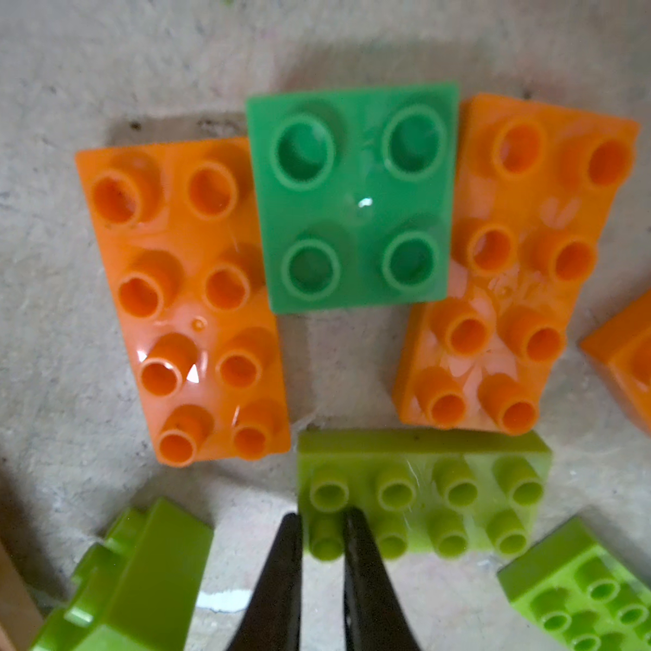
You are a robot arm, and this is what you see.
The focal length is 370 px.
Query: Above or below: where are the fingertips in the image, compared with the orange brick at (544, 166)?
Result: below
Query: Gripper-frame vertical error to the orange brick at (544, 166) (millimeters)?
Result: 82 millimeters up
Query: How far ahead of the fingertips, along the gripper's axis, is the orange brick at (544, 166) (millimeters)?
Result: 8 millimeters
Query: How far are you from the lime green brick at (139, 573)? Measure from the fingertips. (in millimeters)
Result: 44 millimeters
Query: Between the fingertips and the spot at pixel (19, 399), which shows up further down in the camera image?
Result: the fingertips
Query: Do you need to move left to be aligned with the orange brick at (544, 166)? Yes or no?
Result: no
